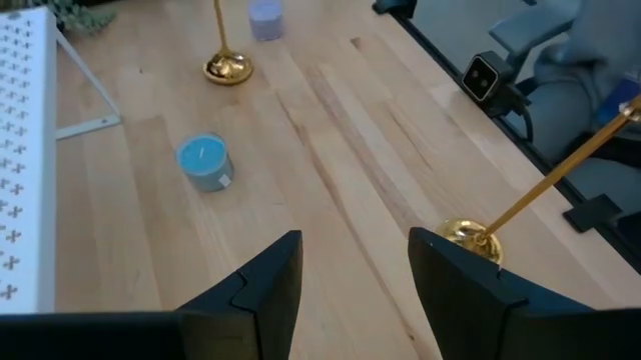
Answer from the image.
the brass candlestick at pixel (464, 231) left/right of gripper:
right
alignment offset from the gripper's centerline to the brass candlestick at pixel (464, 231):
12.9cm right, then 9.9cm down
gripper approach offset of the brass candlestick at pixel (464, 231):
18.9cm
